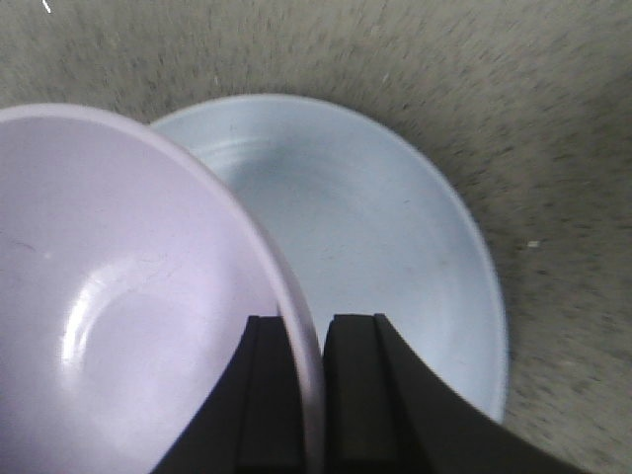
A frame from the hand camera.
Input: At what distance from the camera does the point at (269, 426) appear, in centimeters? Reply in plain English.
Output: From the lens, the point at (269, 426) is about 7.4 cm away.
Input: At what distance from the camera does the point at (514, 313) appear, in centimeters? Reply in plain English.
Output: From the lens, the point at (514, 313) is about 22.6 cm away.
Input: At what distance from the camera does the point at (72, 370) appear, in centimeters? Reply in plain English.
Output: From the lens, the point at (72, 370) is about 15.4 cm away.
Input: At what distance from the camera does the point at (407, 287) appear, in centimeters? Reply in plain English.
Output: From the lens, the point at (407, 287) is about 22.7 cm away.
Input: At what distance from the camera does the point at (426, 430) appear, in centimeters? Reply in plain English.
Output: From the lens, the point at (426, 430) is about 7.0 cm away.
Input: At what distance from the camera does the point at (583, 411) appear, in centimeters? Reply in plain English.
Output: From the lens, the point at (583, 411) is about 21.0 cm away.
